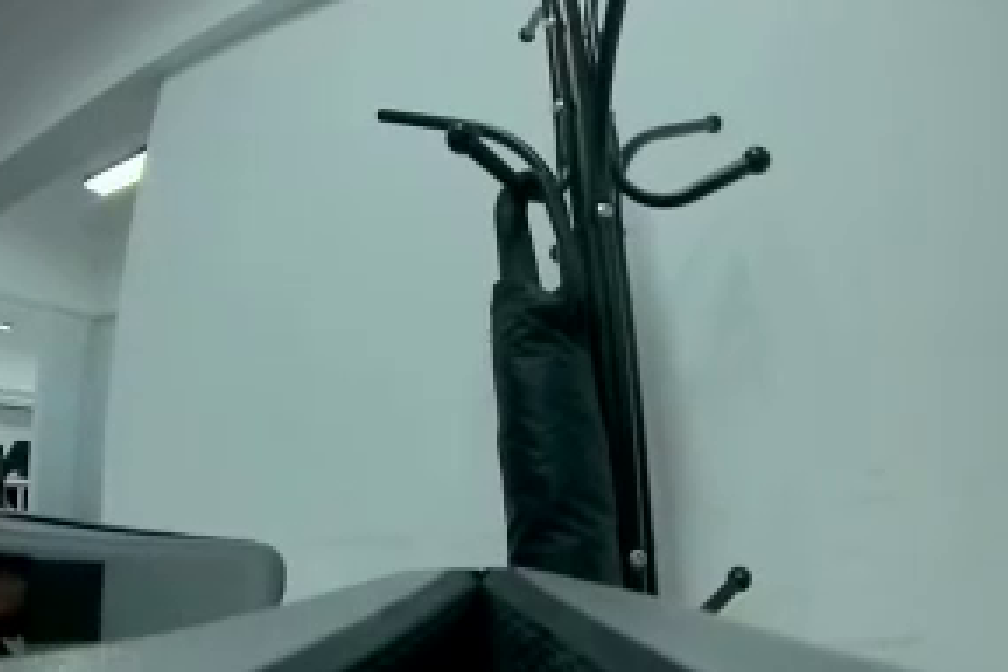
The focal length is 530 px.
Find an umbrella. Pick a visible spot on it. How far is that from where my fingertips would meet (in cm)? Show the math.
Where the fingertips would meet: at (449, 544), depth ~ 10.7 cm
Umbrella: at (551, 404), depth ~ 30.3 cm
Ahead = object depth - fingertip depth = 30.3 - 10.7 = 19.6 cm
Right of the fingertips ~ 4.7 cm
Down from the fingertips ~ 1.0 cm
Straight-line distance = sqrt(ahead**2 + right**2 + down**2) = sqrt(19.6**2 + 4.7**2 + 1.0**2) = 20.2 cm
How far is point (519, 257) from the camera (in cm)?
35.3
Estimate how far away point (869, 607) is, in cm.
48.7
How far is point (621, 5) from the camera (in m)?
0.351
